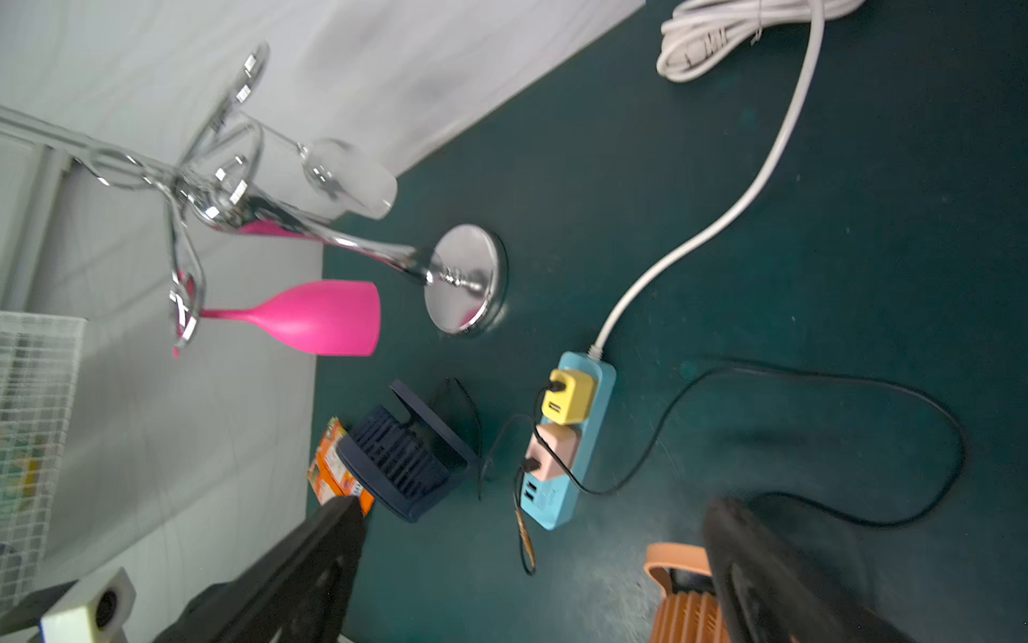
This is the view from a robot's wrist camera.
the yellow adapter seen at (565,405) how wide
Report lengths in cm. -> 4.4 centimeters
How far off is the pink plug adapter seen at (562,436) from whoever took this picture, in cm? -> 33.1 centimeters
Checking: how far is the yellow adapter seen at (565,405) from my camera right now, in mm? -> 318 millimeters
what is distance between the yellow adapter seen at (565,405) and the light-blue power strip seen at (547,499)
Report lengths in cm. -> 10.2 centimeters
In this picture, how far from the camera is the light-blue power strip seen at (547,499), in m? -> 0.354 meters
